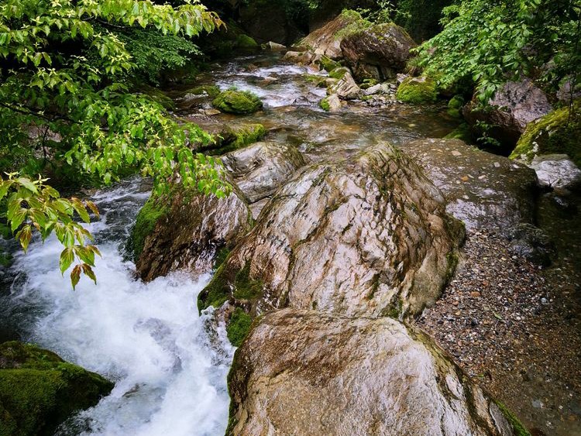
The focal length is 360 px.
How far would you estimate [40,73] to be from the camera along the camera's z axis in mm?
3039

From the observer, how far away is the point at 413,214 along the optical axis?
17.5 feet

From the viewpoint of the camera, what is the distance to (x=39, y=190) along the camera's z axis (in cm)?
189

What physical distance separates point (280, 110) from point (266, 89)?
11.7 feet

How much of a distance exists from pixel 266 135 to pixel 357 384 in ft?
33.9

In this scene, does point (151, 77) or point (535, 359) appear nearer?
point (535, 359)

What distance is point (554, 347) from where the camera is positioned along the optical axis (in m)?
4.12

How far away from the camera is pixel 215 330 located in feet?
16.3

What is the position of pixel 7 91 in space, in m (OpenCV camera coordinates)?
(-2.80, -1.25, 3.51)

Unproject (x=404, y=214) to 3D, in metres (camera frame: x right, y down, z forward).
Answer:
(1.68, -0.06, 5.22)

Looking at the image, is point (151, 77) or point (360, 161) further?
point (151, 77)

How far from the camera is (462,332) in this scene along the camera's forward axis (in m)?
4.36

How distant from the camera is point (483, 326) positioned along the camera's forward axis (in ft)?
14.4

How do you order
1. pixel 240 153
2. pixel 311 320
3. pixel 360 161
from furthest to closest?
1. pixel 240 153
2. pixel 360 161
3. pixel 311 320

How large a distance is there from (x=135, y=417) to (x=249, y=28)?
36101 mm

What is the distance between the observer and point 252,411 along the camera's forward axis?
2.93 m

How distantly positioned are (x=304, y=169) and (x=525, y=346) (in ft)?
12.7

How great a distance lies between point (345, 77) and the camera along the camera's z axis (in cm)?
1806

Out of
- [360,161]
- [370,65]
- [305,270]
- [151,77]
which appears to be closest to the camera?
[305,270]

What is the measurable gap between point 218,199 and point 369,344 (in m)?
4.19

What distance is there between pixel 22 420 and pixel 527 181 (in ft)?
26.5

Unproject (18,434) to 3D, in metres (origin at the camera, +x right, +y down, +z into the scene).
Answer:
(-2.57, 2.05, 3.36)

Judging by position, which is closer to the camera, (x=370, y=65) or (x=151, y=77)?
(x=151, y=77)
